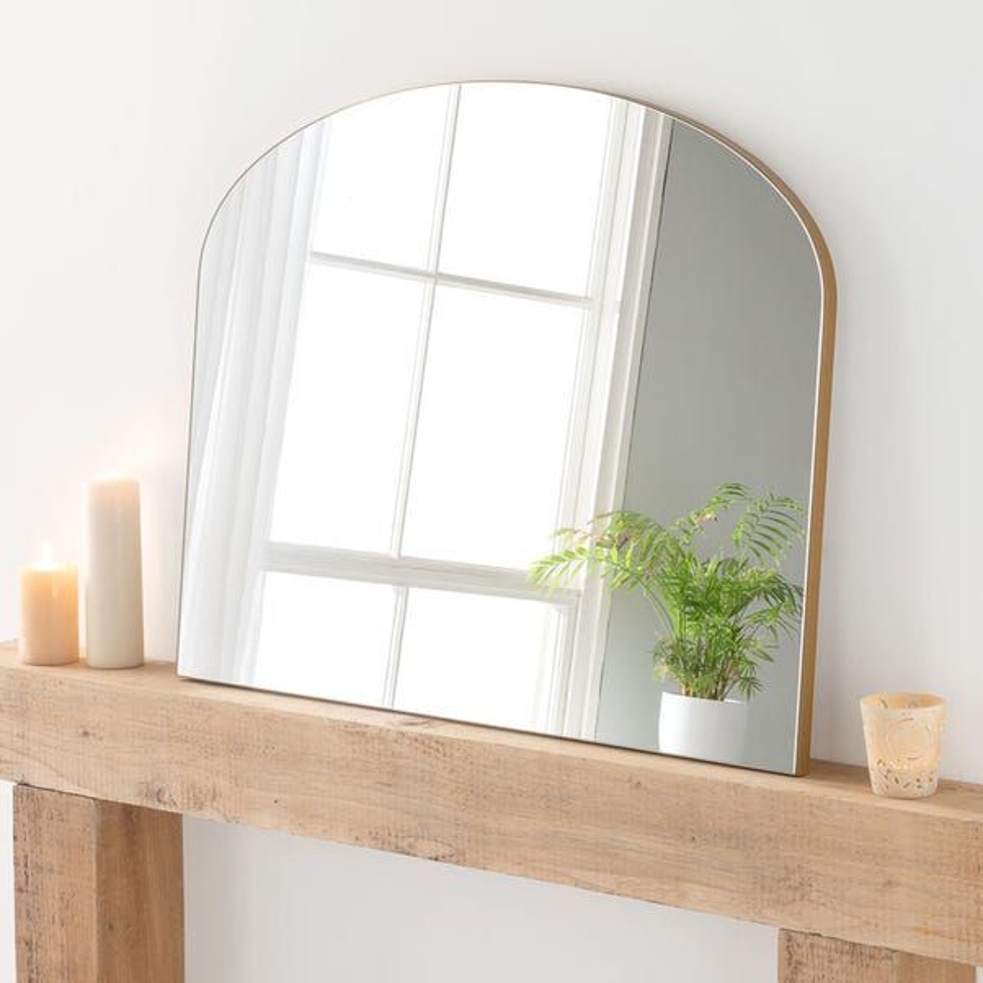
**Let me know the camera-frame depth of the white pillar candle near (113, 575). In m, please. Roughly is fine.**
2.34 meters.

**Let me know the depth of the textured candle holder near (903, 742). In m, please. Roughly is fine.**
1.97 meters.

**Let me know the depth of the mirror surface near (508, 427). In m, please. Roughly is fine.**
2.18 meters.

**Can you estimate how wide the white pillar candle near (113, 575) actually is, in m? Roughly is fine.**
0.06 meters.

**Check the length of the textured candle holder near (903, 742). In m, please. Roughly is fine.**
0.09 meters.

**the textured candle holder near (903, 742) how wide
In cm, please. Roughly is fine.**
7 centimeters.

